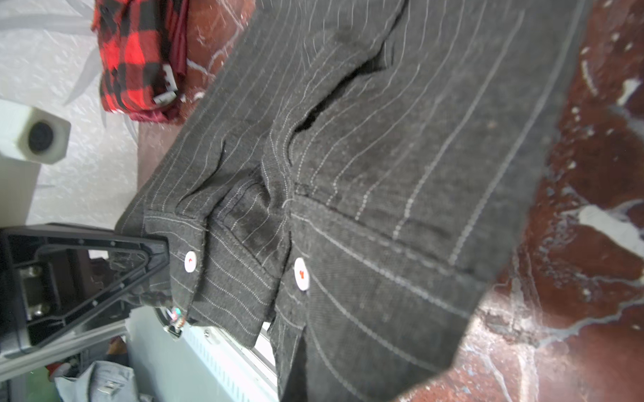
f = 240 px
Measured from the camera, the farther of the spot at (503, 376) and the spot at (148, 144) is the spot at (148, 144).
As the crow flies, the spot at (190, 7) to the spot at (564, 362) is 53.9 cm.
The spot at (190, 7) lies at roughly 36.3 cm from the camera.
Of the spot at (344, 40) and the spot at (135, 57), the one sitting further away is the spot at (135, 57).
